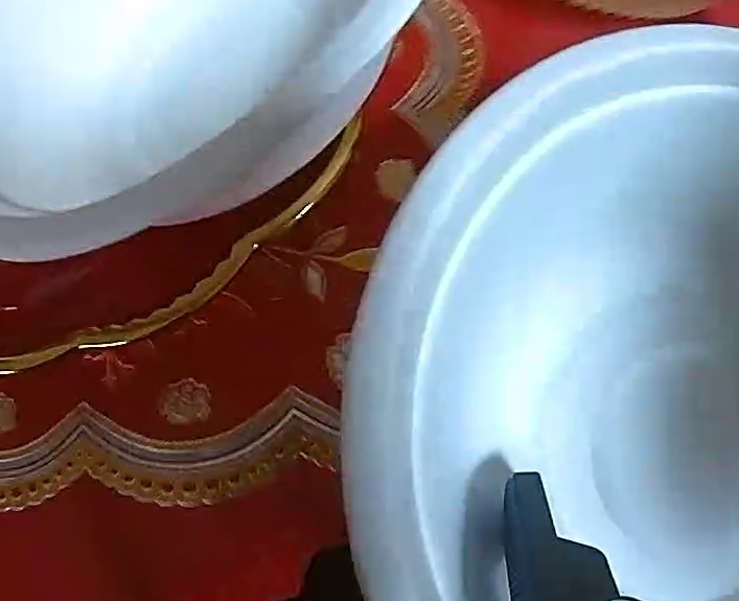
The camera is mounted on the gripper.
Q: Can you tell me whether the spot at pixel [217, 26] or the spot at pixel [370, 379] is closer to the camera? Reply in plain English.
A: Out of the spot at pixel [217, 26] and the spot at pixel [370, 379], closest to the camera is the spot at pixel [370, 379].
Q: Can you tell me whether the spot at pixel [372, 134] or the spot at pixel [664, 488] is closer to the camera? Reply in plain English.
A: Out of the spot at pixel [372, 134] and the spot at pixel [664, 488], closest to the camera is the spot at pixel [664, 488].
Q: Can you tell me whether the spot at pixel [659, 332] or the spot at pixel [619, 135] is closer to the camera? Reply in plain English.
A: Out of the spot at pixel [659, 332] and the spot at pixel [619, 135], closest to the camera is the spot at pixel [619, 135].
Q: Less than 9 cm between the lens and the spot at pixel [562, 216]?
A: no
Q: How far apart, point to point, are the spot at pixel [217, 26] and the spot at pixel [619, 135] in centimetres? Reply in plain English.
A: As the crow flies, the spot at pixel [217, 26] to the spot at pixel [619, 135] is 10.8 cm.
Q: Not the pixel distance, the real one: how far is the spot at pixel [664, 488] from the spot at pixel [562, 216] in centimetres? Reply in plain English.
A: A string stretched from the spot at pixel [664, 488] to the spot at pixel [562, 216] would measure 6.5 cm.
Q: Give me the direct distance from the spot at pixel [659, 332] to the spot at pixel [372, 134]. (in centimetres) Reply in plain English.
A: From the spot at pixel [659, 332] to the spot at pixel [372, 134] it is 8.9 cm.
